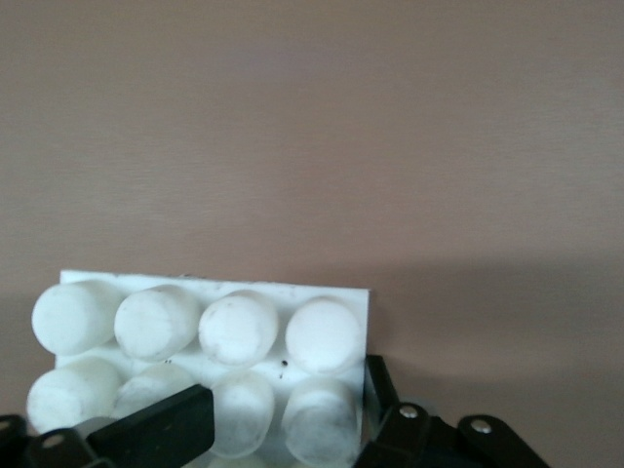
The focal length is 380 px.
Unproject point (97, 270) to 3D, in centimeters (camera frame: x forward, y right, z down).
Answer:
(16.1, -9.3, 1.5)

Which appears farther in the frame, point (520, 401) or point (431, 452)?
point (520, 401)

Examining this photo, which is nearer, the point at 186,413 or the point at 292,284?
the point at 186,413

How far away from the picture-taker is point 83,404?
0.138m

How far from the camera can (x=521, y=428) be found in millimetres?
147

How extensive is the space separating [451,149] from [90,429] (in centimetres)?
15.7

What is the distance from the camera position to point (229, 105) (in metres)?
0.158

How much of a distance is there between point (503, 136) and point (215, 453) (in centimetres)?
16.2

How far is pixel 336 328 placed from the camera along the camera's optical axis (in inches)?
5.24

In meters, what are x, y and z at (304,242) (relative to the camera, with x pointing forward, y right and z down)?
(0.154, -0.004, 0.003)

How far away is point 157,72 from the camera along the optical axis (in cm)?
16.0

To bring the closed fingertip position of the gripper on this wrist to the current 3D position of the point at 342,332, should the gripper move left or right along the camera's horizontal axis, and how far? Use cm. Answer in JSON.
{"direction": "right", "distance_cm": 2.1}

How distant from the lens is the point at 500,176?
0.149 metres

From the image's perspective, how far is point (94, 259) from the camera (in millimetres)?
161

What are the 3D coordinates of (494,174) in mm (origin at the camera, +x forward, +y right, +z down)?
(149, 72, -25)

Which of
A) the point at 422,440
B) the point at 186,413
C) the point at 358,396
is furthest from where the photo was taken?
the point at 358,396

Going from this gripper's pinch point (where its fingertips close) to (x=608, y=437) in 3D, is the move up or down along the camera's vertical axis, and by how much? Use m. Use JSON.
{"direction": "down", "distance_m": 0.018}

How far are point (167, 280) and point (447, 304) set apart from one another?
0.371 ft

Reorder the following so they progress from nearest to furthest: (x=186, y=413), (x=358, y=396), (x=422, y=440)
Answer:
(x=422, y=440) < (x=186, y=413) < (x=358, y=396)

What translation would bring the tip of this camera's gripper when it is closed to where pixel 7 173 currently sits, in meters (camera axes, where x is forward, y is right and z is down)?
(0.001, -0.124, -0.087)

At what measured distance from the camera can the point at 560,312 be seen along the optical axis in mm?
147

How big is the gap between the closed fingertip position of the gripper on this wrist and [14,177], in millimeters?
148

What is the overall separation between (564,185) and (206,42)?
0.517 ft

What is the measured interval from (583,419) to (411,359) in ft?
0.229

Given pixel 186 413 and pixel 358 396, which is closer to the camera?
pixel 186 413

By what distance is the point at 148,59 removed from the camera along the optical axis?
160 millimetres
